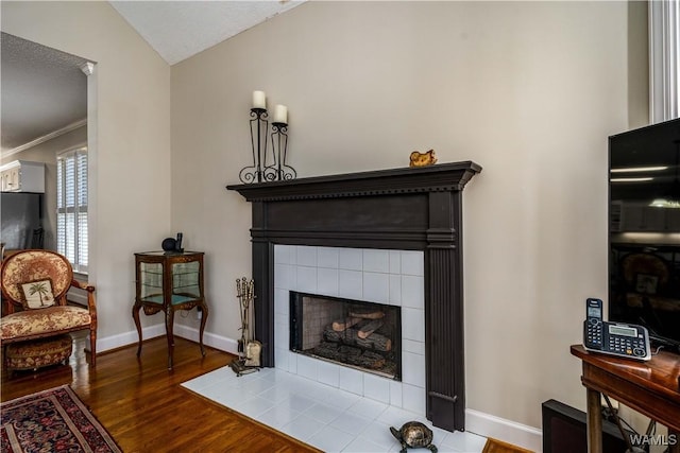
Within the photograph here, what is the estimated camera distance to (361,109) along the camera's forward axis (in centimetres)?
241

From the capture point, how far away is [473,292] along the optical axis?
1.98 m

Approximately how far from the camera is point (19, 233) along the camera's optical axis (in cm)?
589

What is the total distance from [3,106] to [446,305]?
5953mm

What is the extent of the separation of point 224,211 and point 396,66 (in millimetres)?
1977

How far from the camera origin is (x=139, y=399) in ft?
7.69

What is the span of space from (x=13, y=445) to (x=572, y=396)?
2886mm

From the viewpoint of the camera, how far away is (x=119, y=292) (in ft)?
11.2

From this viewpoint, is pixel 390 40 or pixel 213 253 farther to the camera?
pixel 213 253

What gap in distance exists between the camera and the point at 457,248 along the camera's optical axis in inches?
76.7

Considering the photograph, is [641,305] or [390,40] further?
[390,40]

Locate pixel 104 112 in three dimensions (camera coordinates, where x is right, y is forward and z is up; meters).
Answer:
(-2.22, 3.29, 1.07)

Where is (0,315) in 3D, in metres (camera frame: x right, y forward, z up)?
(-3.42, 3.51, -0.90)

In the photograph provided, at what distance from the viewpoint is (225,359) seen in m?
3.04

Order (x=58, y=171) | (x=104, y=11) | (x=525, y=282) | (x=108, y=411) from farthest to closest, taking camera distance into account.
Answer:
(x=58, y=171), (x=104, y=11), (x=108, y=411), (x=525, y=282)

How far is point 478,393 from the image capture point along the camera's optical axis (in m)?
1.96

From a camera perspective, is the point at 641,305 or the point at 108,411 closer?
the point at 641,305

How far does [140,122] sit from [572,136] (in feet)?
12.2

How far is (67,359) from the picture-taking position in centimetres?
293

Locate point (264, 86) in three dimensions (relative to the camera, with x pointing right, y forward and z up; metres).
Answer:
(-0.65, 2.98, 1.20)

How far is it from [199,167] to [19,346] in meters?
2.03

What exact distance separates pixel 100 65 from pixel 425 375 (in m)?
3.82

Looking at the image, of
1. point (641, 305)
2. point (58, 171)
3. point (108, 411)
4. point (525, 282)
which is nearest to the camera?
point (641, 305)
